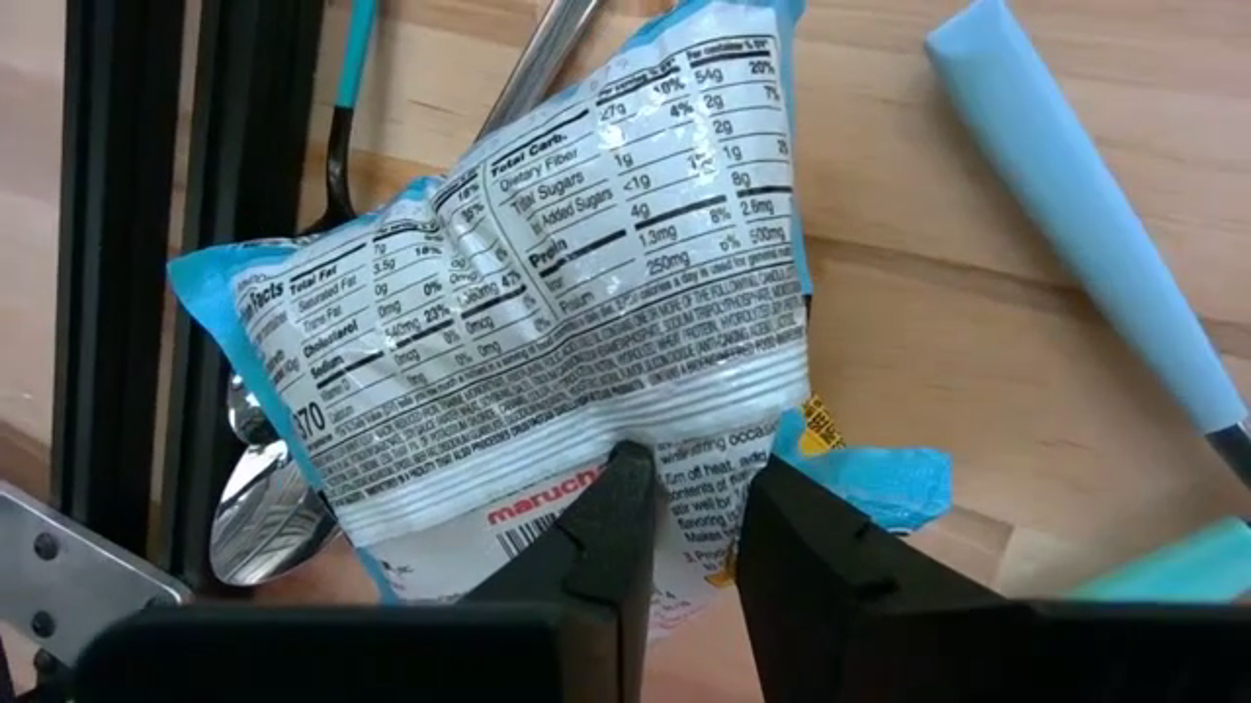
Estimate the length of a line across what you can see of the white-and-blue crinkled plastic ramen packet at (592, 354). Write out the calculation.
Real span ≈ 8.6 cm
Edge pixels: (484, 139), (713, 592)
Span in the image = √((713 − 484)² + (592 − 139)²) = 508 px
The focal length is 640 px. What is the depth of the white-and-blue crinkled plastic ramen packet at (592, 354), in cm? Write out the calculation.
Depth = focal length × real span / span in the image = 640 × 8.6 / 508 = 10.8 cm
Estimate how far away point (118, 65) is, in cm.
18.5
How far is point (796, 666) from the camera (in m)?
0.07
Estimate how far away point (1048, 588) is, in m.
0.13
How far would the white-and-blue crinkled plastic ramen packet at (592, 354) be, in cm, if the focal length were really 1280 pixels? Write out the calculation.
Depth = focal length × real span / span in the image = 1280 × 8.6 / 508 = 21.7 cm
